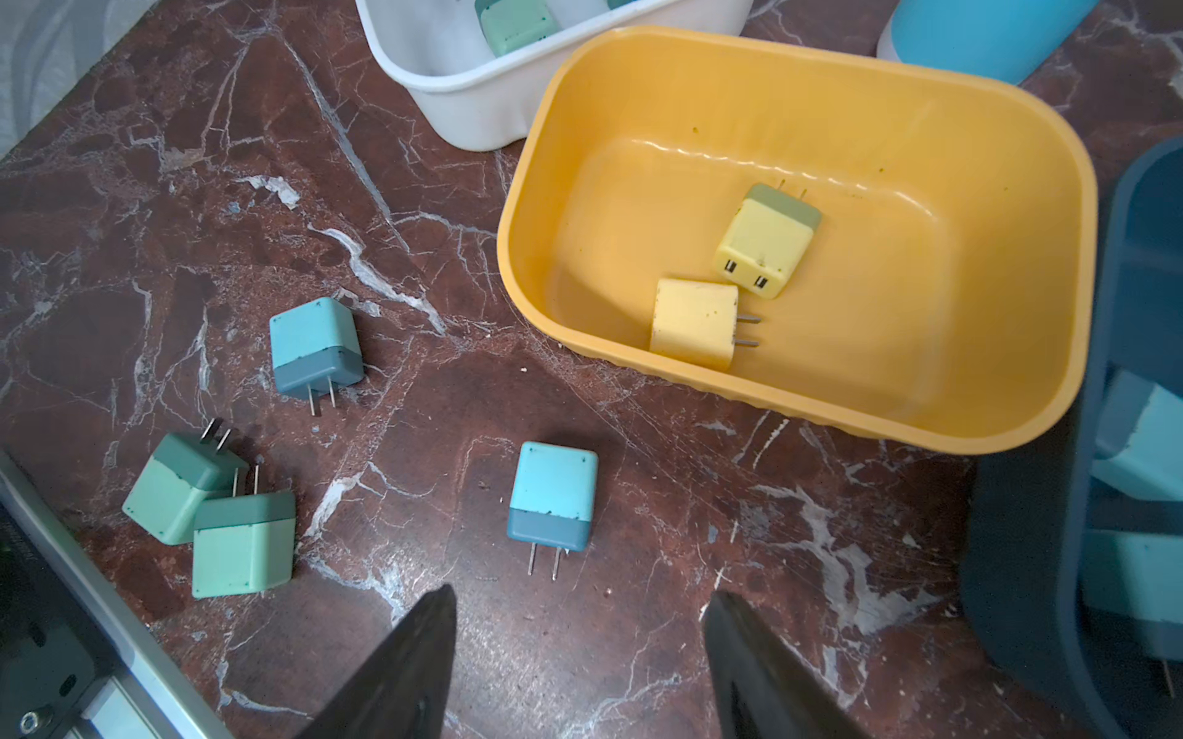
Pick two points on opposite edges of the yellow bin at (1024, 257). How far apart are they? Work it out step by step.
Physical size ≈ 16.5 cm
Edge pixels: (770, 408), (839, 54)
Apparent size = sqrt((839 - 770)^2 + (408 - 54)^2) = 361 px
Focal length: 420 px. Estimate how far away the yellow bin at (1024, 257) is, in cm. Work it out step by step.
Depth = focal length * physical size / apparent size = 420 * 16.5 / 361 = 19.2 cm
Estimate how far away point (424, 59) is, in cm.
30.0
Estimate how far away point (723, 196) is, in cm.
25.6
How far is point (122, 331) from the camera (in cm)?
28.1
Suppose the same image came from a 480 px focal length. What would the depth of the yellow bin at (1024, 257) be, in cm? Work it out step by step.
Depth = focal length * physical size / apparent size = 480 * 16.5 / 361 = 21.9 cm
